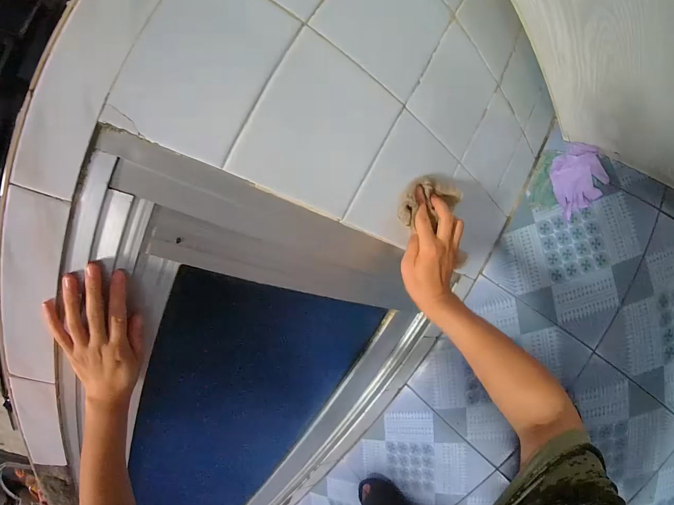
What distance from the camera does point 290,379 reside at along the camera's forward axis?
1.906 feet

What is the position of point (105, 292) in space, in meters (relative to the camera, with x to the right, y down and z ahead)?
(-0.216, 0.040, 0.244)

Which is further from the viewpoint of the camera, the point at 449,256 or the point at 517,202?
the point at 517,202

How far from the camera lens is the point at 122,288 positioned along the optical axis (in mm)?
259

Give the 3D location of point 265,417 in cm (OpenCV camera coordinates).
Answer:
(-14.8, 34.7, 60.0)

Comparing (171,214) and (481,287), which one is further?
(481,287)

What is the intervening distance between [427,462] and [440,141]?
680 millimetres

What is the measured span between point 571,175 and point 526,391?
468 mm

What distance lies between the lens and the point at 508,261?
2.019 feet

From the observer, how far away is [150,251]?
0.894ft

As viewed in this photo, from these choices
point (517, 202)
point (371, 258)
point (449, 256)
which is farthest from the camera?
point (517, 202)

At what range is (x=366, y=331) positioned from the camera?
57.3 centimetres

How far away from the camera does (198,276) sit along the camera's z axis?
1.653ft

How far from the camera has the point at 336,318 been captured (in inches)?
21.98

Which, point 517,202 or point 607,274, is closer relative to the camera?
point 607,274

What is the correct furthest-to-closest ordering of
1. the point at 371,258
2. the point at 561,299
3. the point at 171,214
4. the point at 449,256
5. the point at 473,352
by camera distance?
the point at 561,299
the point at 371,258
the point at 449,256
the point at 473,352
the point at 171,214

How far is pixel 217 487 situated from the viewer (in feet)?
2.19

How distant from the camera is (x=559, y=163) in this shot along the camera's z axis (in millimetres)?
528

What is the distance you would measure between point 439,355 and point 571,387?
31.3cm

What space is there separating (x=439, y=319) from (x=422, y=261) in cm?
7.7

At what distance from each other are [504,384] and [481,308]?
0.35 meters

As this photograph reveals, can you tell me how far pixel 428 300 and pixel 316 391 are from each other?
1.088ft

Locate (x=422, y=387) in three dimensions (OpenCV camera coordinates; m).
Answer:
(0.197, 0.315, 0.685)
